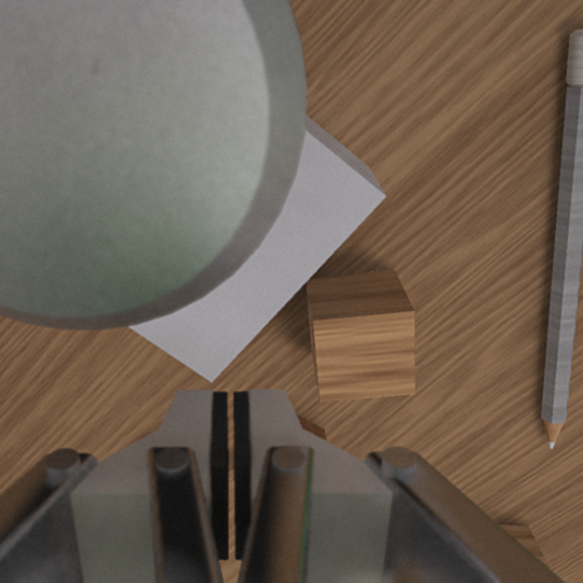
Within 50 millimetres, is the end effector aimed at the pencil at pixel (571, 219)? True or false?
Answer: False
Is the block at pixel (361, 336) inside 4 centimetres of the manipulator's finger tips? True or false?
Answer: False
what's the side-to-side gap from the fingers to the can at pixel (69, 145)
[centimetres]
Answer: Left: 1.7 centimetres
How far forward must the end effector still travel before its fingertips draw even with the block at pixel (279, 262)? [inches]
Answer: 3.1 inches
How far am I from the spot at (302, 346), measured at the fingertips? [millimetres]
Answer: 120 millimetres
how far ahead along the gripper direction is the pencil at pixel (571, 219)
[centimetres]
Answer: 9.8 centimetres
